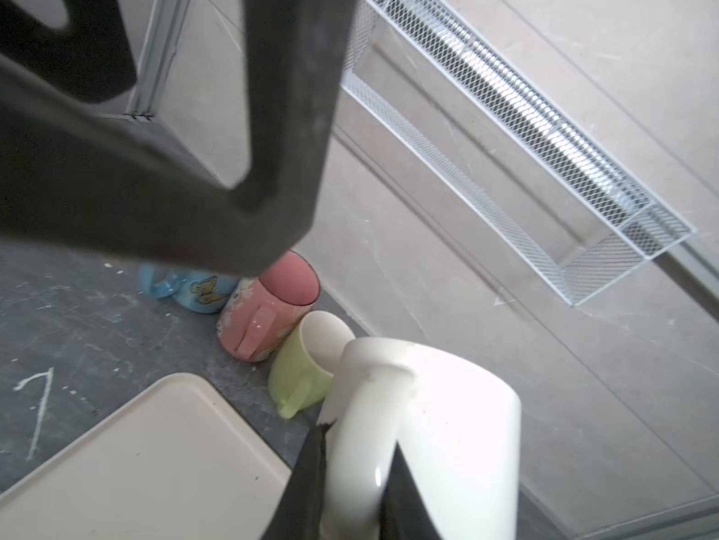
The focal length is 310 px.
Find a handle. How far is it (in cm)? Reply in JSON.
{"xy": [362, 440], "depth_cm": 6.6}
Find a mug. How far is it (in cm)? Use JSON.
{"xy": [307, 356], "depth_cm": 32.1}
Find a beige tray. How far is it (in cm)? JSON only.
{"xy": [171, 472], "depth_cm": 27.3}
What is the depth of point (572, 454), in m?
0.540
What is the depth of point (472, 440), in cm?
8.9
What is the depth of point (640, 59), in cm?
37.2
